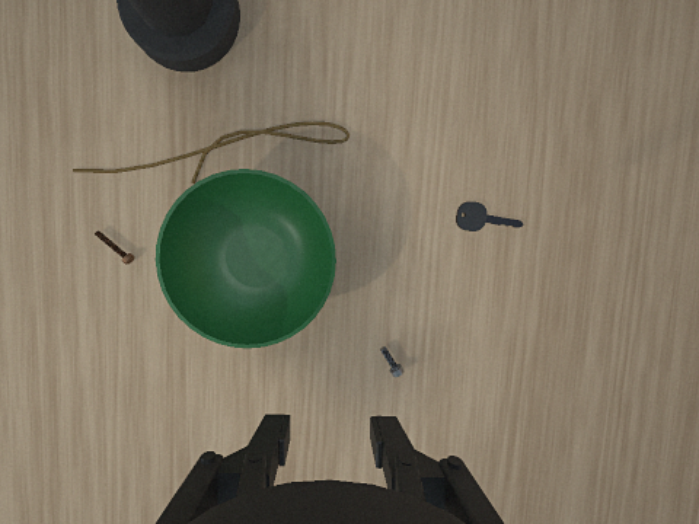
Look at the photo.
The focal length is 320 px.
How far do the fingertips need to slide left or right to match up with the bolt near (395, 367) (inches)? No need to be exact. It comes to 2 inches right.
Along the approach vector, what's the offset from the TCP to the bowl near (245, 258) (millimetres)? Approximately 141 millimetres.
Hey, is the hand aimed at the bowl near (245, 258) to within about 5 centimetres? no
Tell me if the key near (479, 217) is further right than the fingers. yes
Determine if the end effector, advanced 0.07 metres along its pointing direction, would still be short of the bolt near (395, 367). yes
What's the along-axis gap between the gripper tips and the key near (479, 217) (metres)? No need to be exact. About 0.15 metres, forward only.
